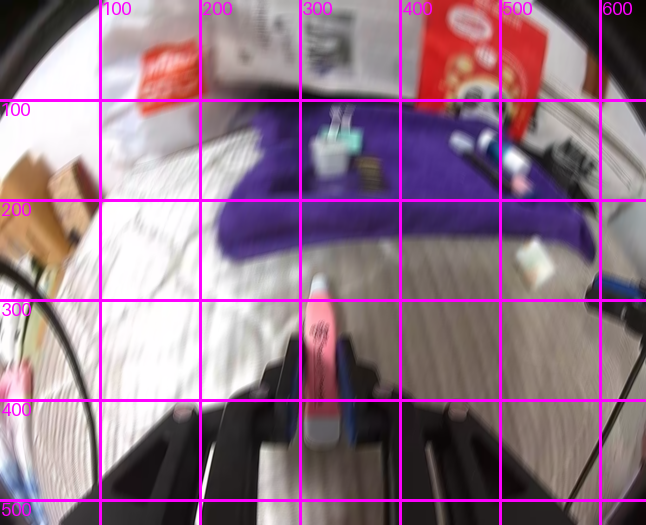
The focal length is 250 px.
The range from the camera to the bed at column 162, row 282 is 15.4 centimetres.
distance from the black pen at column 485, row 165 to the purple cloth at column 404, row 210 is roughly 18.1 centimetres
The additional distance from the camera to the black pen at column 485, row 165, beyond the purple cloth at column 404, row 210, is 7.3 centimetres.
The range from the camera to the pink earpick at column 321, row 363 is 11.1 centimetres.
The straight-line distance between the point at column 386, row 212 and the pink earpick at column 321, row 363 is 9.8 centimetres.
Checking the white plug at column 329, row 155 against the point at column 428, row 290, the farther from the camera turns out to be the white plug at column 329, row 155.
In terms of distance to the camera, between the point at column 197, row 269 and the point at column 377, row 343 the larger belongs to the point at column 197, row 269.
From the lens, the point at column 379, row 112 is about 25.6 centimetres away.
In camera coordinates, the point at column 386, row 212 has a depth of 14.7 centimetres.
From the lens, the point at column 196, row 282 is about 15.4 centimetres away.
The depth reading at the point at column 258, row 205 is 14.0 centimetres.
